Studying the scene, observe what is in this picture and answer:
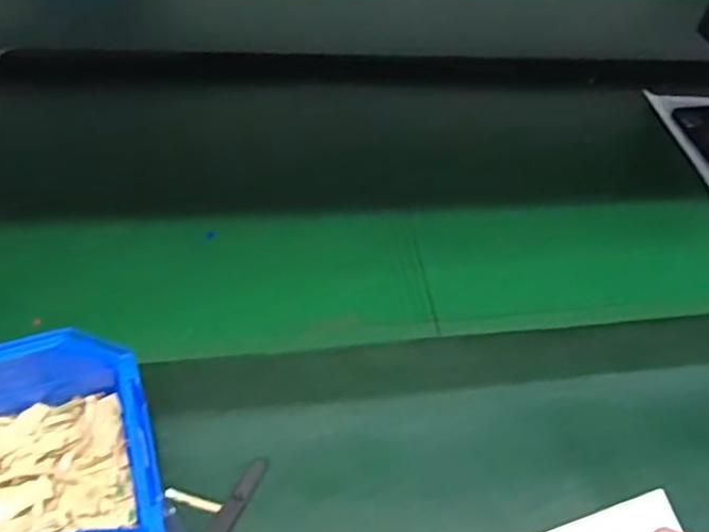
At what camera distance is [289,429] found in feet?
1.310

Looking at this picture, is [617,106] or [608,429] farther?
[617,106]

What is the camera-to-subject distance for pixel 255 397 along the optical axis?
41.2 centimetres

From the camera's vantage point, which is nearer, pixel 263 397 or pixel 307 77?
pixel 263 397

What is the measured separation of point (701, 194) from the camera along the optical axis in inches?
22.87

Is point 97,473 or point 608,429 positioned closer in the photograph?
point 97,473

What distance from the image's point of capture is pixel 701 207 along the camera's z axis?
56.8 centimetres

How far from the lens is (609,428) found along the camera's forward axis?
1.345ft

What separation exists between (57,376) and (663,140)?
56.8 centimetres

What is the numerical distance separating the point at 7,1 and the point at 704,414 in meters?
0.915

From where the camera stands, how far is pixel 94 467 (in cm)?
36.3

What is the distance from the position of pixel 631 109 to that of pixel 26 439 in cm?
61.0

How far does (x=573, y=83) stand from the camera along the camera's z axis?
708mm

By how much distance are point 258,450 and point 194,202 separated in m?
0.275

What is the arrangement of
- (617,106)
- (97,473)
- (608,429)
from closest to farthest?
(97,473) → (608,429) → (617,106)

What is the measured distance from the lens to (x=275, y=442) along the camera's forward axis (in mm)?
394

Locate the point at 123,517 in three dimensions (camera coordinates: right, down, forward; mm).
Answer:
(-117, 128, 352)

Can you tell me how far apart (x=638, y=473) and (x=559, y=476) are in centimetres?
4.9

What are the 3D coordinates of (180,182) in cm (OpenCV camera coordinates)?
(-15.3, -7.5, 60.3)

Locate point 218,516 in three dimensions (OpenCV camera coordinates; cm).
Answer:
(-7.1, 13.4, 36.4)

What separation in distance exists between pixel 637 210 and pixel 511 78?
24.2 centimetres

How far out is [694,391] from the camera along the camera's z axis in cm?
42.5

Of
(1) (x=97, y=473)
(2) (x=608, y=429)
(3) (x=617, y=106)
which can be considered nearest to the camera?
(1) (x=97, y=473)
